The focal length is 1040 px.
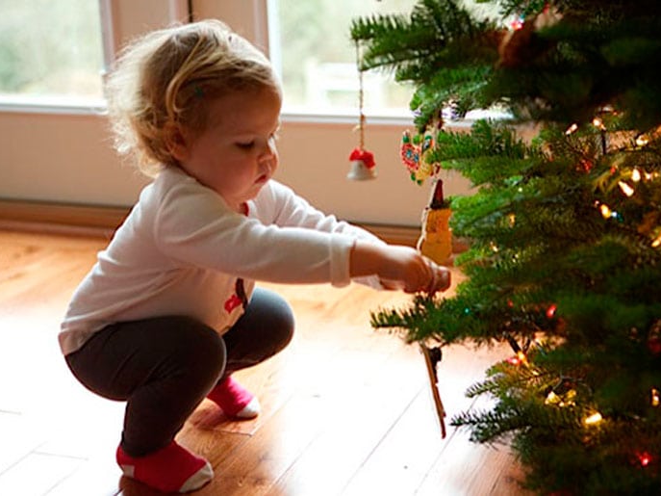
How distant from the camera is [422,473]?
1600mm

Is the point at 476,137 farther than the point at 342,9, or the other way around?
the point at 342,9

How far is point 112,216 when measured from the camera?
10.0 ft

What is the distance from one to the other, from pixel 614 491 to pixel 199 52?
85 centimetres

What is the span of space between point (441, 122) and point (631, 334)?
1.53 ft

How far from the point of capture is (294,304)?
2.40m

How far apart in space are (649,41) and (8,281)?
2.01 metres

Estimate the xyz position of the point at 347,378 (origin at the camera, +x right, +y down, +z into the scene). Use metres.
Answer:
(0.03, 0.25, 1.98)

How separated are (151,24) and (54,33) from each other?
398mm

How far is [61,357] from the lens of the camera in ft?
6.89

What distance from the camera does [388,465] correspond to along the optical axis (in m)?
1.63

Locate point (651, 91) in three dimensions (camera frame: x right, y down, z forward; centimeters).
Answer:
(29, -14, 92)

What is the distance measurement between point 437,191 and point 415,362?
68 centimetres

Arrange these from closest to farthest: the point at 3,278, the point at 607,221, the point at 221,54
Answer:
the point at 607,221
the point at 221,54
the point at 3,278

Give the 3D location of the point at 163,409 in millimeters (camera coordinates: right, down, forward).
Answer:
(-247, 238, 1542)

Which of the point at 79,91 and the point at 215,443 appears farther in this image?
the point at 79,91

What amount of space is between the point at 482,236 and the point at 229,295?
0.59 meters

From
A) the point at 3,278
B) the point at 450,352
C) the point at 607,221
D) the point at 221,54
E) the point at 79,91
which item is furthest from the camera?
the point at 79,91

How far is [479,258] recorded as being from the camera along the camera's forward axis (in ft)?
4.26

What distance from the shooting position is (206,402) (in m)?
1.89

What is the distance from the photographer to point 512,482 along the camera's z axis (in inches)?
61.4

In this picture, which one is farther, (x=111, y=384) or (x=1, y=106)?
(x=1, y=106)

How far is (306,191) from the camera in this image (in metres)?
2.89
